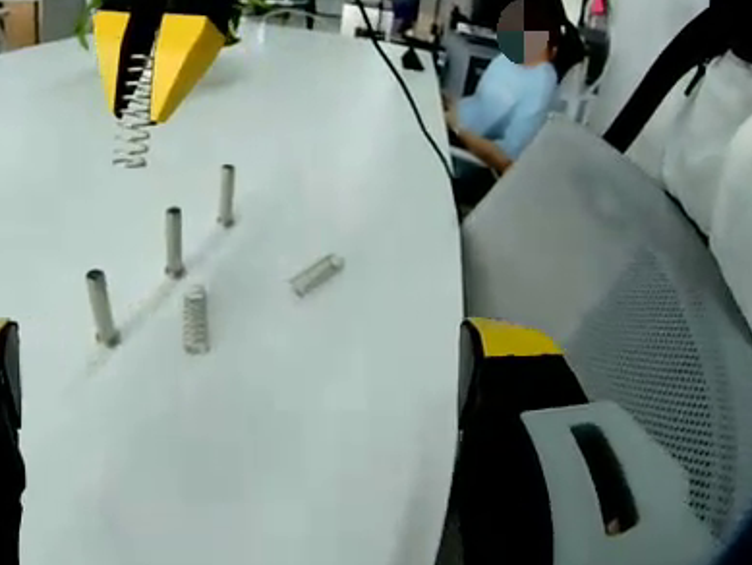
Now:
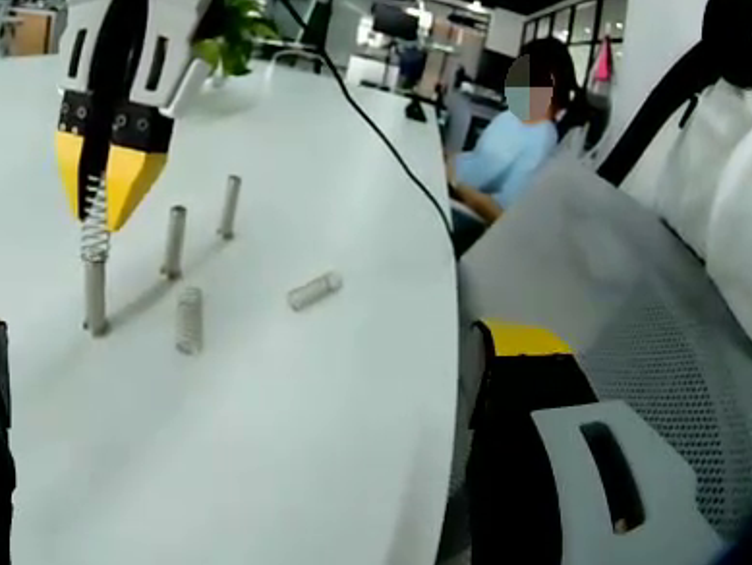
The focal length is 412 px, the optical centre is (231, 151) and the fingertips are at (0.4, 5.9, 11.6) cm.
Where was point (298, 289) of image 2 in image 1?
[301, 274]
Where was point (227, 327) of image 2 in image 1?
[232, 321]
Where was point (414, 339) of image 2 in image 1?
[418, 317]
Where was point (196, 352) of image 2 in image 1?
[204, 351]
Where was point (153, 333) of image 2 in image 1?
[161, 336]
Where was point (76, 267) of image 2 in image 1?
[80, 284]
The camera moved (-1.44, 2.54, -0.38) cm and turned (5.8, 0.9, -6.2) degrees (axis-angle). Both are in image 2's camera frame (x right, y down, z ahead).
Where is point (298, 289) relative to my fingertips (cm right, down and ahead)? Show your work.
Match in image 1: (301, 274)
Lens distortion: small
With the camera's turn undone = (301, 274) rotated by (-5.8, -0.9, 6.2) degrees = (280, 327)
Disparity in y = 327 - 289 = 38 px
Pixels from centre = 327 - 151 = 176 px
Depth = (focal length * move down - pixels from centre * move ahead) / disparity = (412 * 2.54 - 176 * (-0.38)) / 38 = (1046.48 - (-66.88)) / 38 = 1113.36 / 38 = 29.3 cm
Right of the camera ~ 5.1 cm
Down from the camera ~ 10.3 cm
From the fingertips = (right, down, depth) - fingertips = (5.1, 10.3, 29.3) - (0.4, 5.9, 11.6) = (4.7, 4.4, 17.7) cm
Between the fingers? no
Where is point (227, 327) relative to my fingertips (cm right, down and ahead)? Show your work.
Match in image 1: (232, 321)
Lens distortion: small
With the camera's turn undone = (232, 321) rotated by (-5.8, -0.9, 6.2) degrees = (204, 371)
Disparity in y = 371 - 327 = 44 px
Pixels from centre = 371 - 151 = 220 px
Depth = (focal length * move down - pixels from centre * move ahead) / disparity = (412 * 2.54 - 220 * (-0.38)) / 44 = (1046.48 - (-83.6)) / 44 = 1130.08 / 44 = 25.7 cm
Right of the camera ~ -0.3 cm
Down from the camera ~ 11.8 cm
From the fingertips = (right, down, depth) - fingertips = (-0.3, 11.8, 25.7) - (0.4, 5.9, 11.6) = (-0.7, 5.9, 14.1) cm
Between the fingers? no
